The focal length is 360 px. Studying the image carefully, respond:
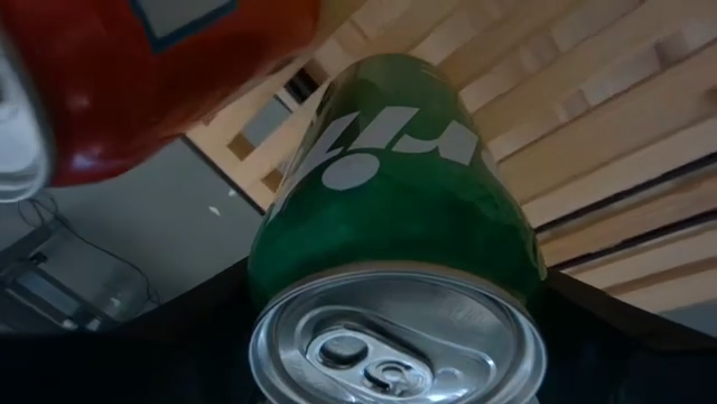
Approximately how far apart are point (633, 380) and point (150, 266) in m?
2.510

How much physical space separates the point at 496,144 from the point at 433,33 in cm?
5.7

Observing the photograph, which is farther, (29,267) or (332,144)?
(29,267)

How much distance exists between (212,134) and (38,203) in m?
2.635

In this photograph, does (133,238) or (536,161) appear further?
(133,238)

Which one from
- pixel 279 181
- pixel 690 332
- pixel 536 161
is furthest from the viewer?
pixel 279 181

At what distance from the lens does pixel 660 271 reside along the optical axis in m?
0.181

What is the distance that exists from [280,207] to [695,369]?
0.075 meters

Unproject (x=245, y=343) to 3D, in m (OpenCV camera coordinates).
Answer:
(-0.025, 0.030, 0.078)

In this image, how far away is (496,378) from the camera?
7.8 centimetres

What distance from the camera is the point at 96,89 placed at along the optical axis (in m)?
0.063

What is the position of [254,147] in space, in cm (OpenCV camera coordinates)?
(-6.0, -3.3, 20.6)

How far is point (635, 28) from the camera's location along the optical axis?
0.129 meters

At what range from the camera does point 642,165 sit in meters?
0.154

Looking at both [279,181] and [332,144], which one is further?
[279,181]

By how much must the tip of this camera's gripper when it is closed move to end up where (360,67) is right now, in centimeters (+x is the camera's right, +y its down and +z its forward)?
(-1.0, -7.0, 2.5)

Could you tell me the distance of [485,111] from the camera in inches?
6.28

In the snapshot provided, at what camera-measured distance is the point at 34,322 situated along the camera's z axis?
1.817 meters

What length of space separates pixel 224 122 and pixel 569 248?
19.7 cm

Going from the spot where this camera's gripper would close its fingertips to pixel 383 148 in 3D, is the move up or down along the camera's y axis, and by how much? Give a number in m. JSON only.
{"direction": "up", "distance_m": 0.032}

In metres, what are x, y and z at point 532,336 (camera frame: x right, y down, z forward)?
(0.034, 0.026, 0.071)

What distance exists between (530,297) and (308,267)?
0.149ft

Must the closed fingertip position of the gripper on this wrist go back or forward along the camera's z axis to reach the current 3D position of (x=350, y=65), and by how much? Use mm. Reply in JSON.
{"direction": "forward", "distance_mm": 39}

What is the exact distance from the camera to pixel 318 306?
0.071 meters

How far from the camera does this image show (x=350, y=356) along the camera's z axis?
0.078m

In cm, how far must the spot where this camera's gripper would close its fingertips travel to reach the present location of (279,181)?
12.6

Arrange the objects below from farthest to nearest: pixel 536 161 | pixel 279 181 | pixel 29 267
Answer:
pixel 29 267, pixel 279 181, pixel 536 161
